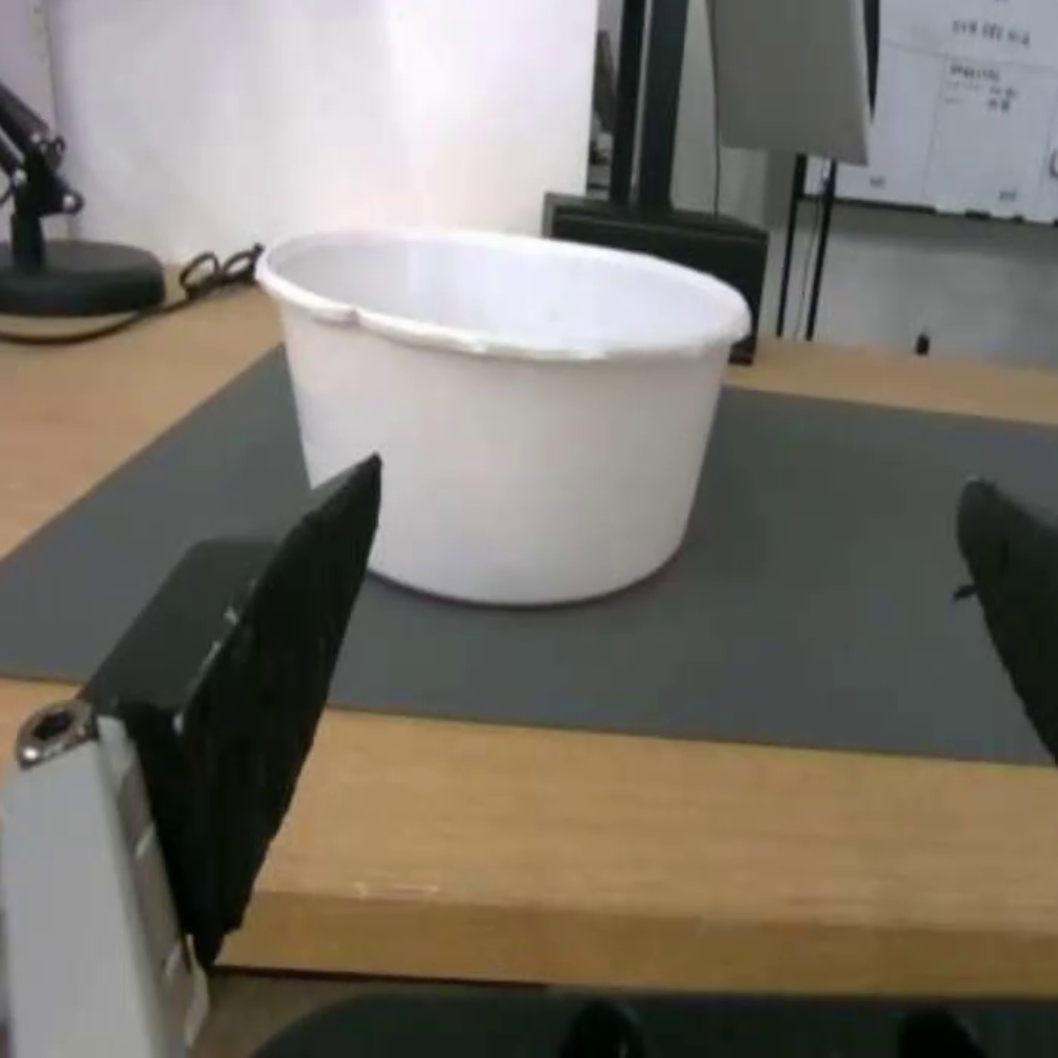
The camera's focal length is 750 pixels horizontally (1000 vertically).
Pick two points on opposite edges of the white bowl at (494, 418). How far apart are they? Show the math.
True size ≈ 17.2 cm
Edge pixels: (295, 399), (706, 440)
Size in pixels = √((706 - 295)² + (440 - 399)²) = 413 px
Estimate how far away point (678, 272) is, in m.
0.418
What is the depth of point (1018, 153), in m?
2.730
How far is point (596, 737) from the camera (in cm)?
25.8
